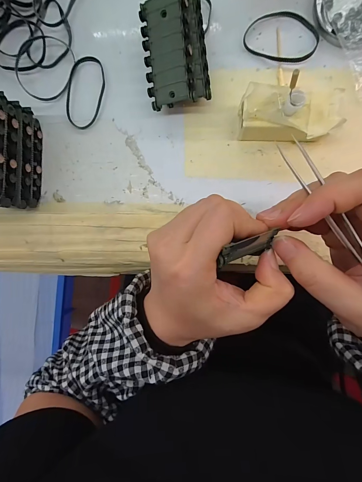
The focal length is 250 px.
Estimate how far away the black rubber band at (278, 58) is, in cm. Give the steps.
Endpoints: (242, 37), (319, 37)
True size ≈ 7.5 cm
Size in pixels = 319 − 242 = 77 px
Distance from the camera = focal length × true size ÷ size in pixels = 250 × 7.5 ÷ 77 = 24.4 cm
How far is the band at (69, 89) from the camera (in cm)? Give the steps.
Endpoints: (93, 56), (76, 128)
True size ≈ 7.7 cm
Size in pixels = √((93 − 76)² + (128 − 56)²) = 74 px
Distance from the camera = focal length × true size ÷ size in pixels = 250 × 7.7 ÷ 74 = 26.0 cm
